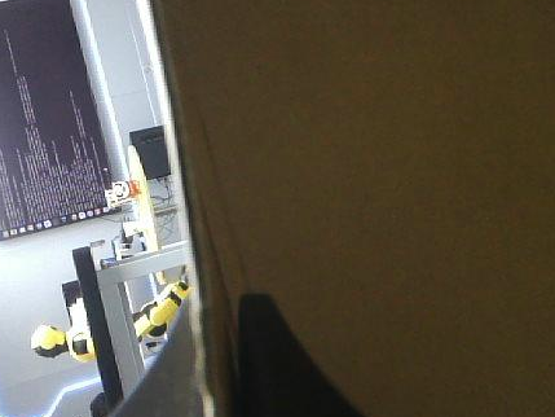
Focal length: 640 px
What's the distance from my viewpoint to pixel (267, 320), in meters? Roughly 0.105m.
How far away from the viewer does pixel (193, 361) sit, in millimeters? Roughly 91mm.
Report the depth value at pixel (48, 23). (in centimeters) Roughly 318.9cm.
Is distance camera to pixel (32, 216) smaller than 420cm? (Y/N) Y.
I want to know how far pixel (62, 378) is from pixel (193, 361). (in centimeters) Roughly 351.6cm.
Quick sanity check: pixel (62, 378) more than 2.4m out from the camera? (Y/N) Y.
